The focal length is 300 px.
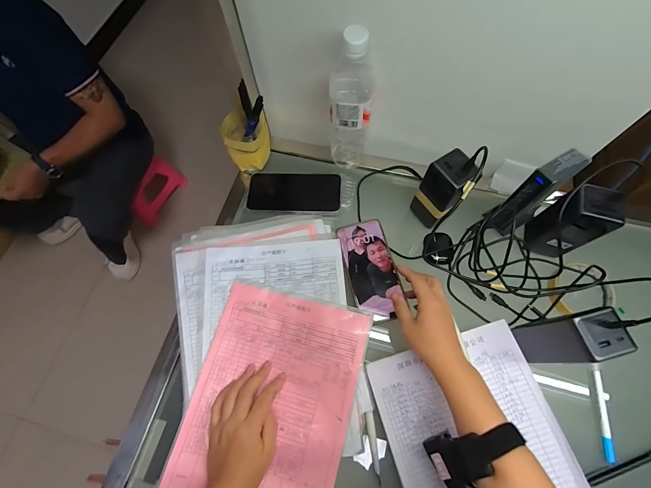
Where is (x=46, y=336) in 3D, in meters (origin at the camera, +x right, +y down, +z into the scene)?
(-1.347, 0.446, 1.461)

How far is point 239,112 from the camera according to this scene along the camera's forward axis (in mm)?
519

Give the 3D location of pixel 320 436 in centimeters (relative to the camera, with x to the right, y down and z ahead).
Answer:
(-0.6, 25.2, 39.6)

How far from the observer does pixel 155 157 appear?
1.211m

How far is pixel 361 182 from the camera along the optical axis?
0.551 metres

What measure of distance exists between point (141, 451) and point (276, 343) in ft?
0.724

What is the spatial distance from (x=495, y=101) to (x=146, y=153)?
43.84 inches

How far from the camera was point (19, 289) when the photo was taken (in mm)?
1368

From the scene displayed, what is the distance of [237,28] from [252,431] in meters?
0.509

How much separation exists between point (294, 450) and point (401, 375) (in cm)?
17.2

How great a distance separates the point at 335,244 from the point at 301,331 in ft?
0.467

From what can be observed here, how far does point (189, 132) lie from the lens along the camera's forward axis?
4.876ft

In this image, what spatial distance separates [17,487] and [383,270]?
6.757 feet

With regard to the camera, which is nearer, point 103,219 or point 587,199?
point 587,199

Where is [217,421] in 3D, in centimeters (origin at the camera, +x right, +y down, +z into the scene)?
(-13.8, 22.7, 38.7)

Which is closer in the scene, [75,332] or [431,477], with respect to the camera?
[431,477]

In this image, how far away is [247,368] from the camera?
424 millimetres

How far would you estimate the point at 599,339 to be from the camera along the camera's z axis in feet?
1.046

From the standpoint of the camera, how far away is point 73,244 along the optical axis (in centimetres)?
136.3

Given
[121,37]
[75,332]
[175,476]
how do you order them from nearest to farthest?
[175,476], [75,332], [121,37]

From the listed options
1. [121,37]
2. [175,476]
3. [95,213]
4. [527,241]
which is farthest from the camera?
[121,37]

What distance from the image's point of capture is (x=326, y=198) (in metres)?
0.656

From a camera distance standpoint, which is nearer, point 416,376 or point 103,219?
point 416,376
